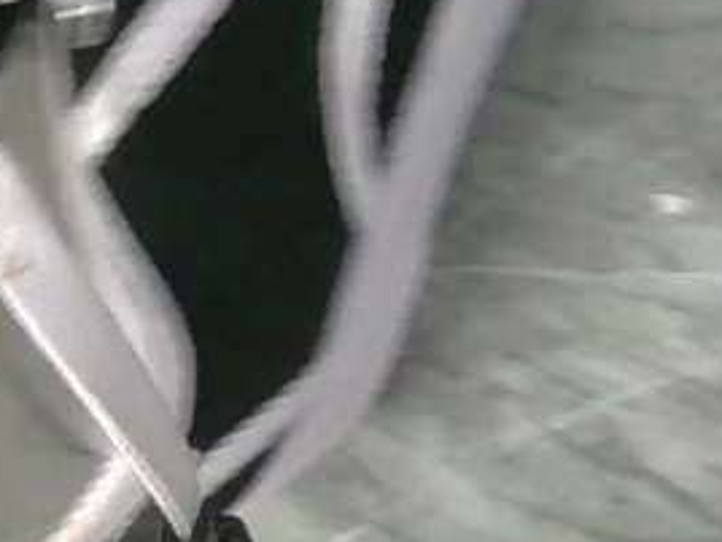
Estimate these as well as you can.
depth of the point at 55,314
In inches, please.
5.1 inches
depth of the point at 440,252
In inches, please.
8.3 inches
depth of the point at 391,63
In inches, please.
5.7 inches
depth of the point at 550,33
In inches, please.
7.2 inches
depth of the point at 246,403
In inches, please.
6.5 inches
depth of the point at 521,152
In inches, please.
7.6 inches
